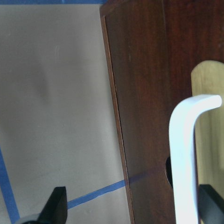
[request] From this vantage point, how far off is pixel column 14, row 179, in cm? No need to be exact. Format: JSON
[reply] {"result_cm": 24}
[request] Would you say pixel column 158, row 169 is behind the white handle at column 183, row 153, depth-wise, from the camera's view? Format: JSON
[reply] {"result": true}
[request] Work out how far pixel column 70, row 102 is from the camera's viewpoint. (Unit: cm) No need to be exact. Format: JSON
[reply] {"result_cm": 26}
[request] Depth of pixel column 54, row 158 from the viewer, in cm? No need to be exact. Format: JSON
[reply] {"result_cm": 26}
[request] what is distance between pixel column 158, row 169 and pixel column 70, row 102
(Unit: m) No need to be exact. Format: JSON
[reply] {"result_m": 0.13}
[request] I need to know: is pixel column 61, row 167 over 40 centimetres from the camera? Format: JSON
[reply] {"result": false}
